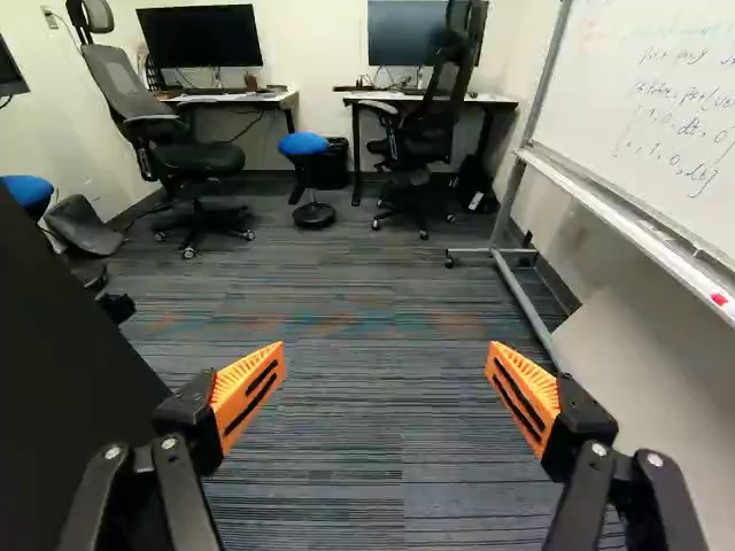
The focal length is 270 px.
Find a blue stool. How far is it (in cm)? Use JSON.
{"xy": [302, 148], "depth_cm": 164.0}
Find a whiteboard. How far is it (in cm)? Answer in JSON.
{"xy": [639, 108], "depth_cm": 70.5}
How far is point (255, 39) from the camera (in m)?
1.917
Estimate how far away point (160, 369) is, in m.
1.112
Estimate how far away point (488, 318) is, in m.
1.359
